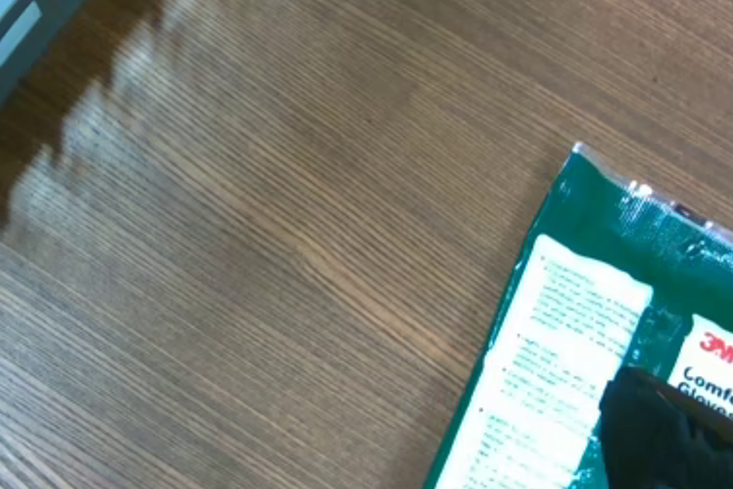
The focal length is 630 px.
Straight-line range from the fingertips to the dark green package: 23.1 cm.
